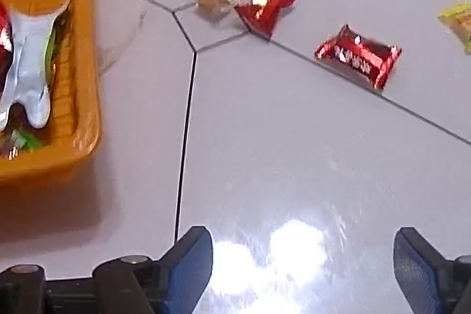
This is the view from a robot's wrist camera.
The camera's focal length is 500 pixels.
**Question:** If the dark red packet at (x=357, y=56) were stacked directly on top of the yellow-green candy at (x=466, y=26), which way would the dark red packet at (x=357, y=56) have to shift sideways in the image: left or right?
**Answer:** Right

**Question:** Which of the red candy at (x=268, y=3) or the yellow-green candy at (x=466, y=26) would a right-to-left scan of the image pass over first?
**Answer:** The yellow-green candy

**Question:** If you faced the camera, which of your ears, left or right, would be farther from the dark red packet at (x=357, y=56)?
**Answer:** Right

